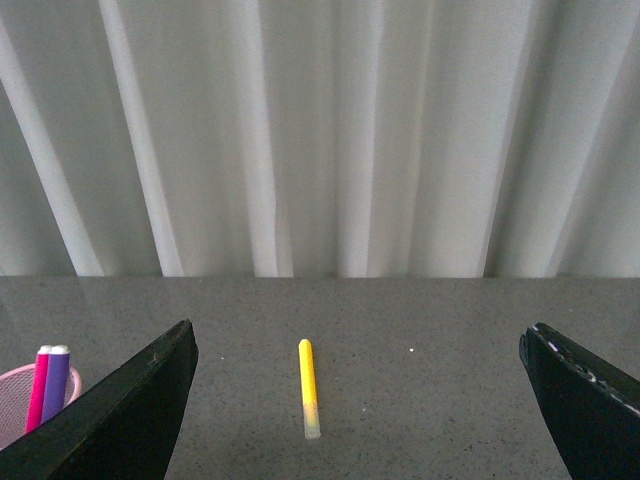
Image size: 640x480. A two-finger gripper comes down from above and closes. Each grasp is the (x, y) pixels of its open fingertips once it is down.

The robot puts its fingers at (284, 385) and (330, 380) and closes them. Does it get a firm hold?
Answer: Yes

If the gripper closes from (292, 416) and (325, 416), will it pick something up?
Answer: No

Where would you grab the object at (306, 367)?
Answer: [[292, 383], [323, 381]]

